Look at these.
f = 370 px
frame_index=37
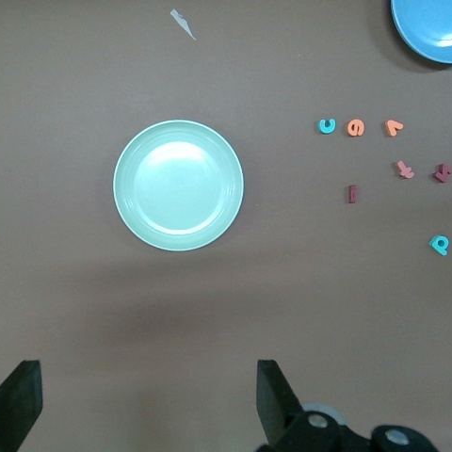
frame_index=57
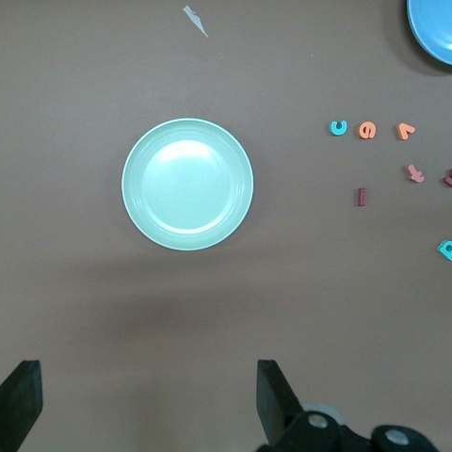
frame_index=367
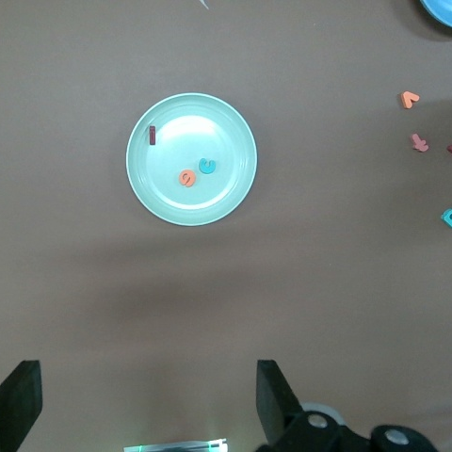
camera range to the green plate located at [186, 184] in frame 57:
56.6 cm
